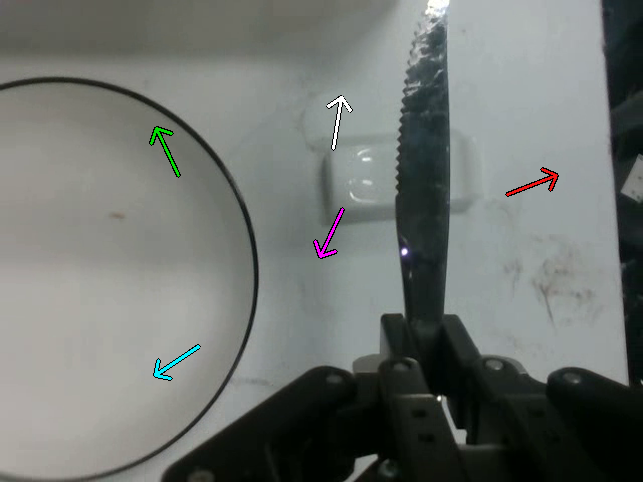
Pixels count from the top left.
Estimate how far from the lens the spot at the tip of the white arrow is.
30.4 cm
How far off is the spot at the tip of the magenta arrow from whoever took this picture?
29.8 cm
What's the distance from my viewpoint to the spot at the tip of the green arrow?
29.5 cm
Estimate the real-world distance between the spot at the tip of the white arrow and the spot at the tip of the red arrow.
11.4 cm
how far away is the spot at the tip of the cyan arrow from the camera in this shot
28.7 cm
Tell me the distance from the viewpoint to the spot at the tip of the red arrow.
30.5 cm
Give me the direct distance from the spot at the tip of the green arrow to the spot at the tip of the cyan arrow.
11.9 cm
